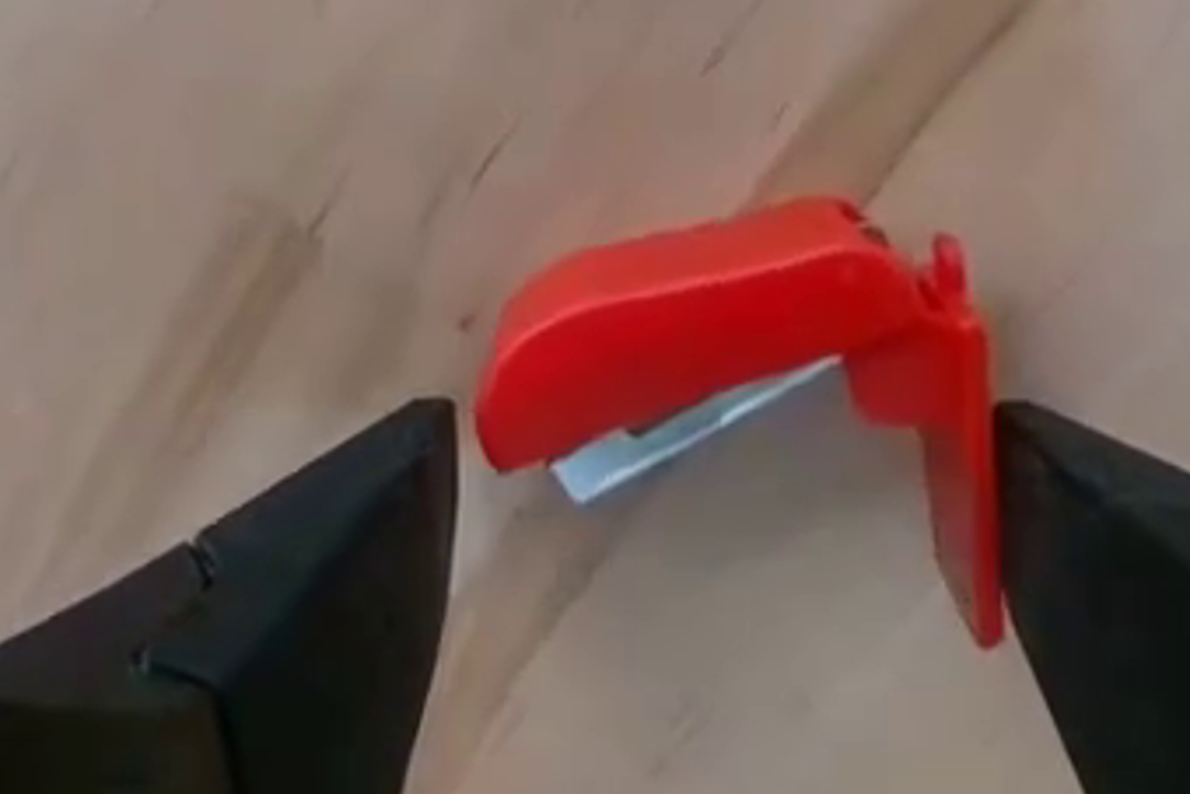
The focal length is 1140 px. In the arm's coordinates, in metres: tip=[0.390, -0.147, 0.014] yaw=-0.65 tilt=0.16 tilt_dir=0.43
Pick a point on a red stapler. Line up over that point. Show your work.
Red stapler: at (736, 344)
Going straight down, the gripper lands at: (713, 449)
Offset right in the picture ≈ 0.000 m
Offset up in the picture ≈ 0.015 m
Picture right, in the arm's axes = (cos(yaw), sin(yaw)) = (cos(-0.65), sin(-0.65)) = (0.796, -0.605)
Picture up, in the arm's axes = (-sin(yaw), cos(yaw)) = (0.605, 0.796)
Move = offset right * picture right + offset up * picture up = 0.000 * (0.796, -0.605) + 0.015 * (0.605, 0.796) = (0.009, 0.012) m
New position = tip + move = (0.390, -0.147) + (0.009, 0.012) = (0.399, -0.135) m
Length of the move = sqrt(0.009^2 + 0.012^2) = 0.015 m
Lined up before the move (within 0.02 m)? 0.015 < 0.02, so yes
